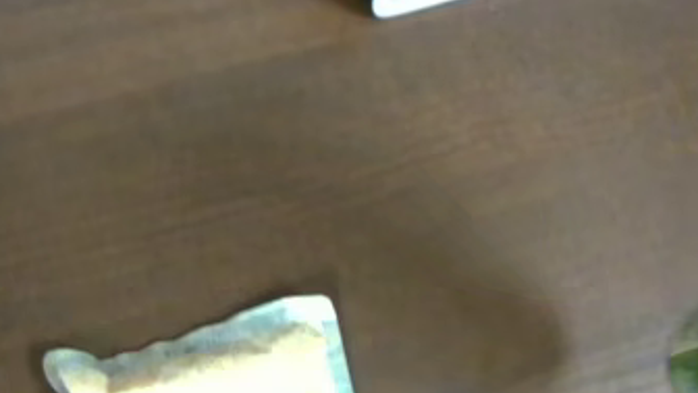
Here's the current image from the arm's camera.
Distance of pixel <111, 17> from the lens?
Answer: It's roughly 40.1 cm from the lens.
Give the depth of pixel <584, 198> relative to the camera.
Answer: 44.0 cm or so.
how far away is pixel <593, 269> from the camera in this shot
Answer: Its depth is about 42.4 cm.
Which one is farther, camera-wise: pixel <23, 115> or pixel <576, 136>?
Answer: Pixel <576, 136>.
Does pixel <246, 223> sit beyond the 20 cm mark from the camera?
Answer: Yep.
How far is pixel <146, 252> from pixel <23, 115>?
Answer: The distance is about 10.5 cm.
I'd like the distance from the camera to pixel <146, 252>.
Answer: It's about 35.6 cm away.
